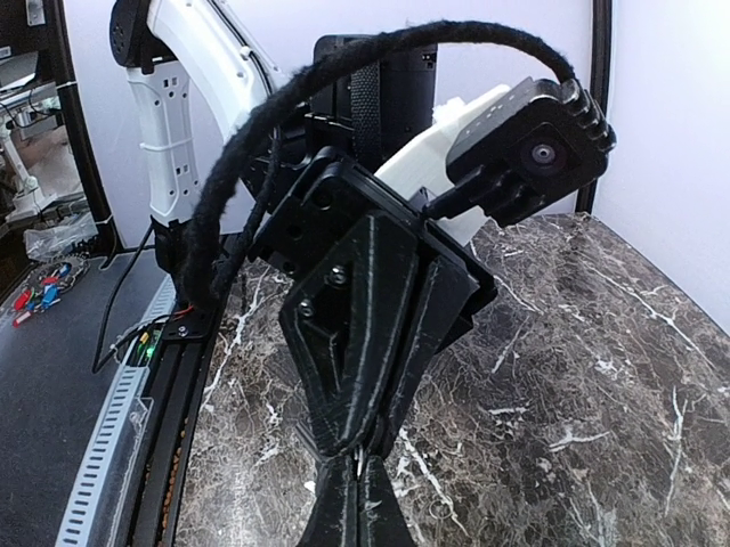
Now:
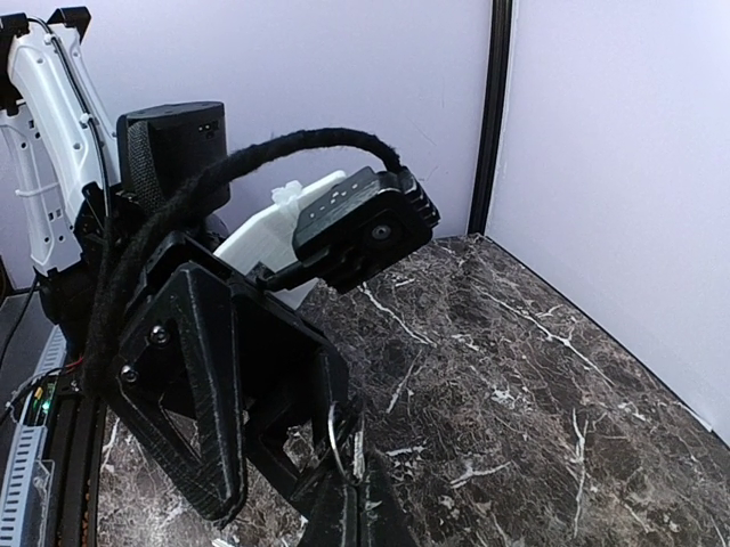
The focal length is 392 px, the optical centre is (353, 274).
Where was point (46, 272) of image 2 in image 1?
[167, 223]
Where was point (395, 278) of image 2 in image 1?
[504, 249]
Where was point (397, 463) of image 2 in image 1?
[499, 421]
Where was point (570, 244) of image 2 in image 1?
[676, 224]
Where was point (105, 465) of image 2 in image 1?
[205, 405]
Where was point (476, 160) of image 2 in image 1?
hidden
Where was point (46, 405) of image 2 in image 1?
[150, 349]
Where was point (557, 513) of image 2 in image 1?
[650, 489]
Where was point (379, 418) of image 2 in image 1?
[484, 377]
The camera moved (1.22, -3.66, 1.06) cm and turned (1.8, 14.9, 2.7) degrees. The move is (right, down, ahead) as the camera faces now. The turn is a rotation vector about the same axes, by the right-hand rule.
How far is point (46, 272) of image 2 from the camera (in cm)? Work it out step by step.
In image 1: (167, 223)
Lens distortion: too large to triangulate
Depth by eye ~ 34.7 cm
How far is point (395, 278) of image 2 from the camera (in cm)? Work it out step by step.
In image 1: (504, 249)
Lens distortion: too large to triangulate
Depth by eye ~ 64.9 cm
